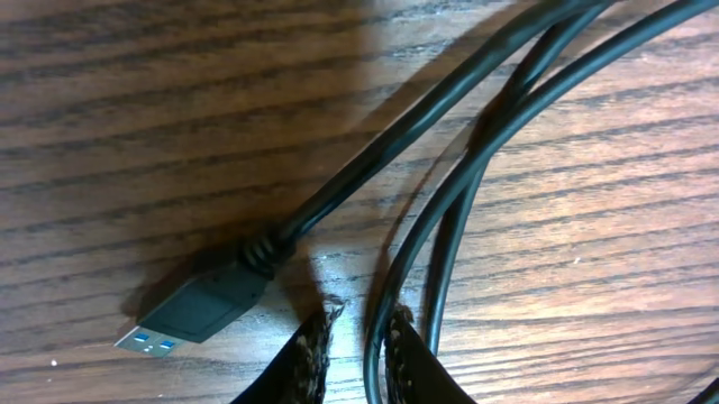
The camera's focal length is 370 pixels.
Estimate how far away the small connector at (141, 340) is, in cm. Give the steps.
Physical span ≈ 1.2 cm
Endpoints: (121, 335), (175, 348)
Apparent span = √((175 - 121)² + (348 - 335)²) = 56 px
Distance from the camera = focal length × physical span / apparent span = 370 × 1.2 / 56 = 7.9 cm
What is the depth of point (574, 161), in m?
0.085
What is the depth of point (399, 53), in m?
0.069
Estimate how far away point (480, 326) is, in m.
0.105
